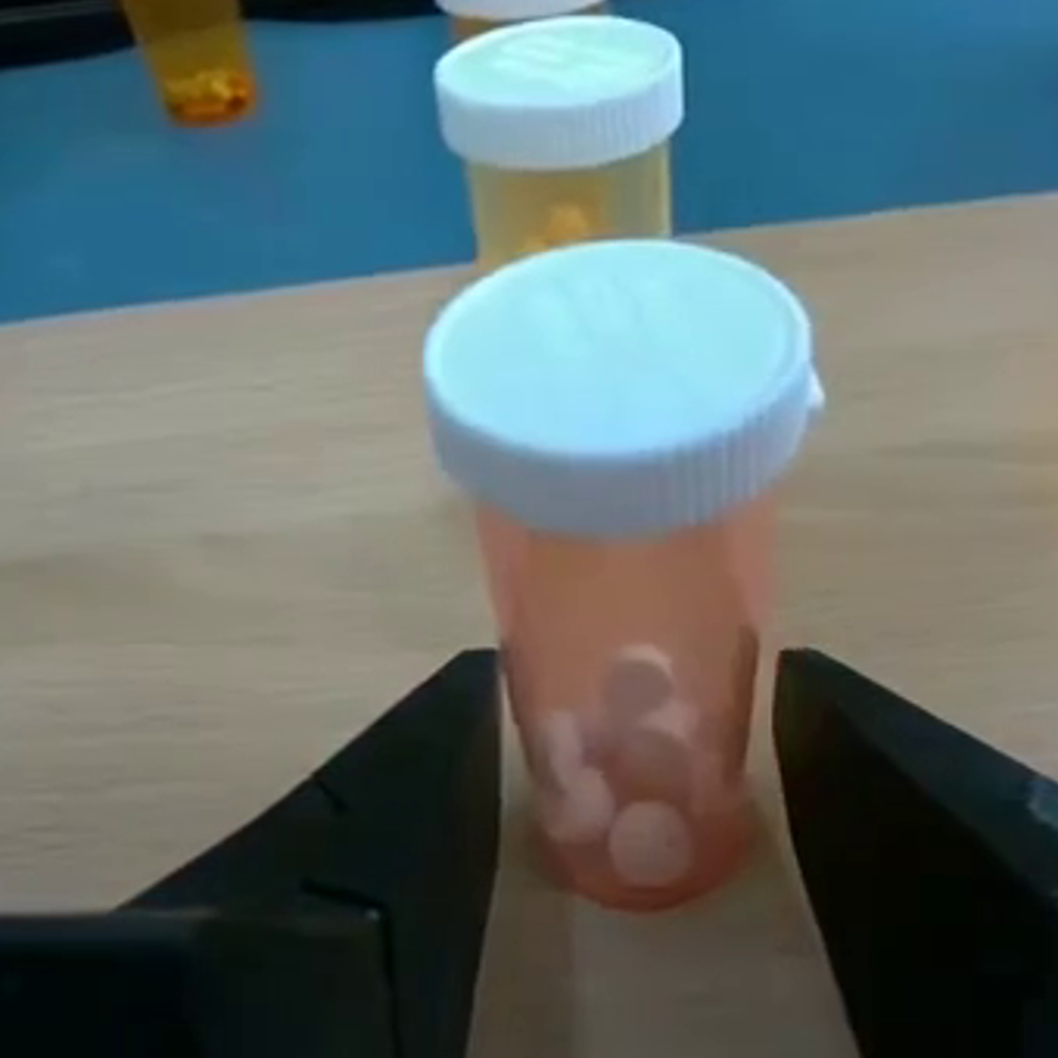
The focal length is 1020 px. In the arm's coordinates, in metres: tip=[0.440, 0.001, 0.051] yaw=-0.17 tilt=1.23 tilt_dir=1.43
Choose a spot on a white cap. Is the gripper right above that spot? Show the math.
White cap: pixel (620, 359)
Where the gripper would land: (664, 702)
Offset right in the picture ≈ -0.002 m
Offset up in the picture ≈ -0.016 m, after correcting for the viewing angle (in raw pixels, the point is above the landing spot)
Picture right, in the arm's axes = (cos(yaw), sin(yaw)) = (cos(-0.17), sin(-0.17)) = (0.986, -0.169)
Picture up, in the arm's axes = (-sin(yaw), cos(yaw)) = (0.169, 0.986)
Move = offset right × picture right + offset up × picture up = -0.002 × (0.986, -0.169) + (-0.016) × (0.169, 0.986) = (-0.005, -0.015) m
Goal = tip + move = (0.440, 0.001) + (-0.005, -0.015) = (0.435, -0.014) m
Distance to move = √((-0.005)² + (-0.015)²) = 0.016 m
Lined up (within 0.02 m)? 0.016 < 0.02, so yes
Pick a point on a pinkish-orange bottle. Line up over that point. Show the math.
Pinkish-orange bottle: pixel (620, 571)
Where the gripper would land: (664, 702)
Offset right in the picture ≈ -0.003 m
Offset up in the picture ≈ -0.023 m, after correcting for the viewing angle (in raw pixels, the point is above the landing spot)
Picture right, in the arm's axes = (cos(yaw), sin(yaw)) = (cos(-0.17), sin(-0.17)) = (0.986, -0.169)
Picture up, in the arm's axes = (-sin(yaw), cos(yaw)) = (0.169, 0.986)
Move = offset right × picture right + offset up × picture up = -0.003 × (0.986, -0.169) + (-0.023) × (0.169, 0.986) = (-0.007, -0.022) m
Goal = tip + move = (0.440, 0.001) + (-0.007, -0.022) = (0.433, -0.021) m
Distance to move = √((-0.007)² + (-0.022)²) = 0.023 m
Lined up before moving (within 0.02 m)? 0.023 ≥ 0.02, so no
